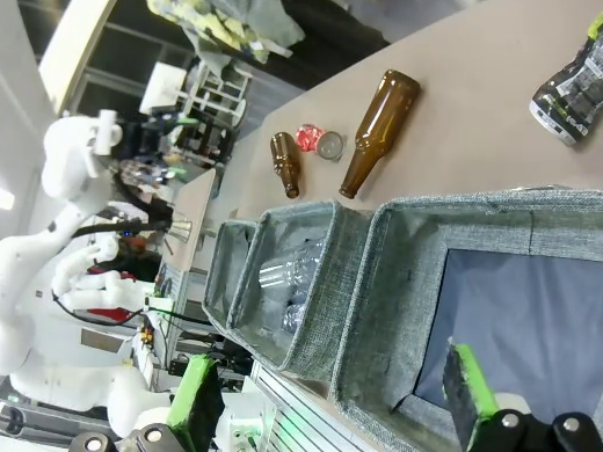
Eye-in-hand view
Camera-to-surface at (x=498, y=7) range? Answer in a sentence.
Answer: In camera coordinates, the surface at (x=498, y=7) has a depth of 1.5 ft.
Please tell me the depth of the surface at (x=106, y=56) as seen from the camera. Answer in a sentence.
Answer: From the look of it, the surface at (x=106, y=56) is 16.3 ft from the camera.
Which of the surface at (x=219, y=42) and the surface at (x=129, y=140) is at the front, depth-wise? Answer in a sentence.
Answer: In the depth comparison of the surface at (x=219, y=42) and the surface at (x=129, y=140), the closer one is the surface at (x=129, y=140).
Is it the surface at (x=5, y=146) or the surface at (x=107, y=58) that's closer to the camera? Answer in a sentence.
Answer: In the comparison between the surface at (x=5, y=146) and the surface at (x=107, y=58), the closer to the camera is the surface at (x=5, y=146).
How far from the camera would you say the surface at (x=95, y=30) is? Answer in a sentence.
Answer: The camera sees the surface at (x=95, y=30) at a depth of 15.2 ft.
What's the straight distance from the surface at (x=129, y=140) over to the surface at (x=5, y=146)? Answer in a sentence.
Answer: Measured point to point, the surface at (x=129, y=140) and the surface at (x=5, y=146) are 12.4 ft apart.
Could you work out the distance between the surface at (x=107, y=58) and the surface at (x=219, y=42)? Answer in a sentence.
Answer: The surface at (x=219, y=42) lies at a distance from the surface at (x=107, y=58) of about 15.0 ft.
